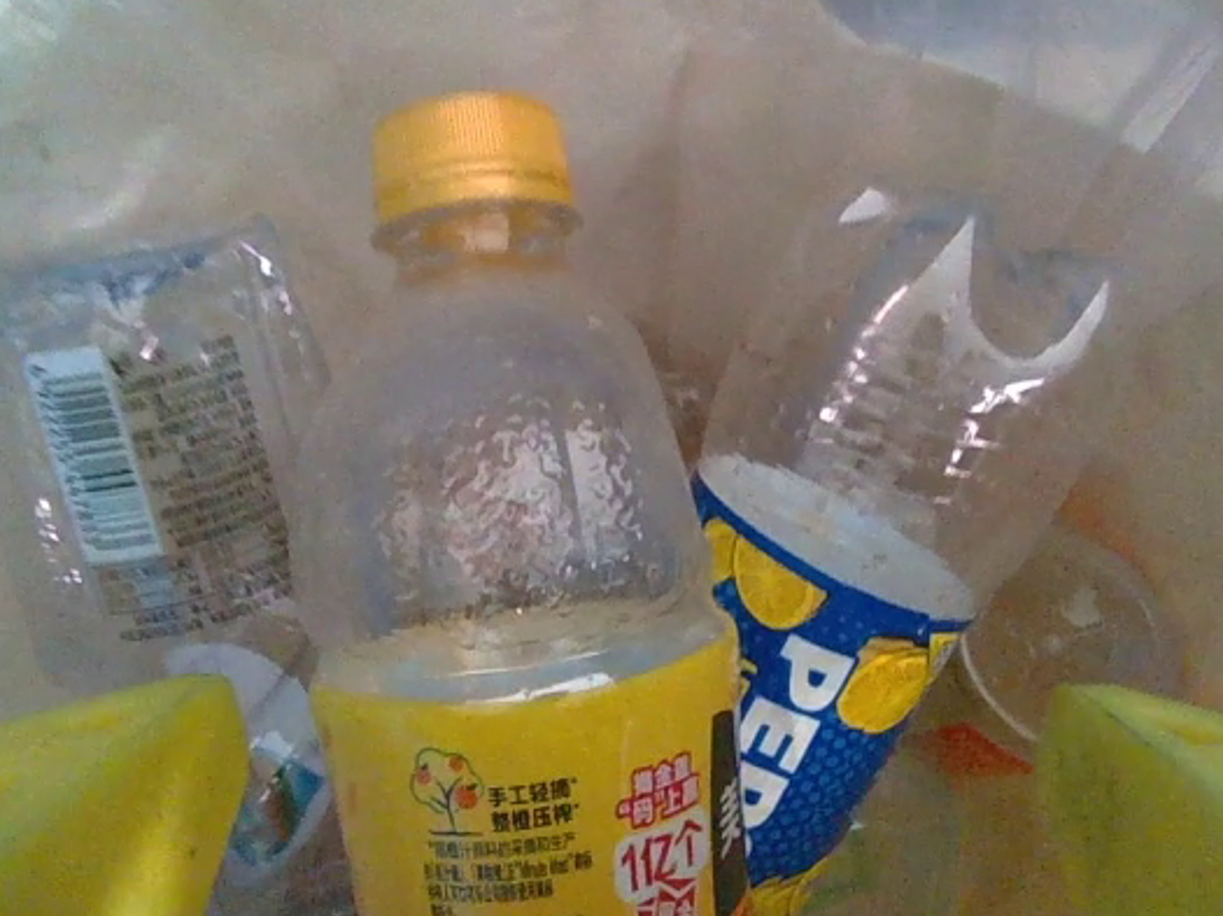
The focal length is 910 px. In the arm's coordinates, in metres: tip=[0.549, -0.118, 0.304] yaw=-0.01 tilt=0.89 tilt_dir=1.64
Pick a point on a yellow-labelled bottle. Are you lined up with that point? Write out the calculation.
Yellow-labelled bottle: at (511, 534)
Spot straight below the gripper: (649, 734)
Error right in the picture ≈ -0.016 m
Error up in the picture ≈ 0.023 m
Picture right, in the arm's axes = (cos(yaw), sin(yaw)) = (cos(-0.01), sin(-0.01)) = (1.000, -0.010)
Picture up, in the arm's axes = (-sin(yaw), cos(yaw)) = (0.010, 1.000)
Move = error right · picture right + error up · picture up = -0.016 · (1.000, -0.010) + 0.023 · (0.010, 1.000) = (-0.016, 0.023) m
New position = tip + move = (0.549, -0.118) + (-0.016, 0.023) = (0.533, -0.095) m
Length of the move = √((-0.016)² + 0.023²) = 0.028 m
Lined up (within 0.02 m)? 0.028 ≥ 0.02, so no
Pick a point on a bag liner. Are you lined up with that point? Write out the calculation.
Bag liner: at (348, 22)
Spot straight below the gripper: (649, 734)
Error right in the picture ≈ -0.050 m
Error up in the picture ≈ 0.114 m
Picture right, in the arm's axes = (cos(yaw), sin(yaw)) = (cos(-0.01), sin(-0.01)) = (1.000, -0.010)
Picture up, in the arm's axes = (-sin(yaw), cos(yaw)) = (0.010, 1.000)
Move = error right · picture right + error up · picture up = -0.050 · (1.000, -0.010) + 0.114 · (0.010, 1.000) = (-0.049, 0.115) m
New position = tip + move = (0.549, -0.118) + (-0.049, 0.115) = (0.500, -0.003) m
Length of the move = √((-0.049)² + 0.115²) = 0.125 m
Lined up (within 0.02 m)? 0.125 ≥ 0.02, so no
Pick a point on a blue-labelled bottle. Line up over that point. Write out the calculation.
Blue-labelled bottle: at (858, 628)
Spot straight below the gripper: (649, 734)
Error right in the picture ≈ 0.031 m
Error up in the picture ≈ 0.018 m
Picture right, in the arm's axes = (cos(yaw), sin(yaw)) = (cos(-0.01), sin(-0.01)) = (1.000, -0.010)
Picture up, in the arm's axes = (-sin(yaw), cos(yaw)) = (0.010, 1.000)
Move = error right · picture right + error up · picture up = 0.031 · (1.000, -0.010) + 0.018 · (0.010, 1.000) = (0.031, 0.018) m
New position = tip + move = (0.549, -0.118) + (0.031, 0.018) = (0.580, -0.100) m
Length of the move = √(0.031² + 0.018²) = 0.036 m
Already lined up (within 0.02 m)? 0.036 ≥ 0.02, so no
